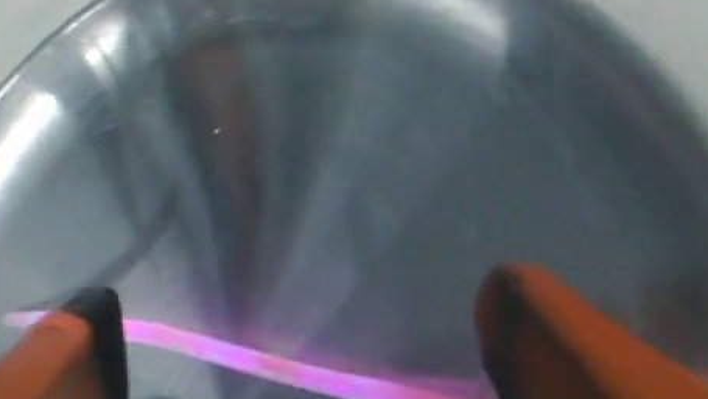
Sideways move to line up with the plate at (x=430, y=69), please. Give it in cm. right: 2.8
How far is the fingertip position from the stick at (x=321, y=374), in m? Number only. 0.053
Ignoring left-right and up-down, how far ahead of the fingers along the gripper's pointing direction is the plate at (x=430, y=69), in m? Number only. 0.067
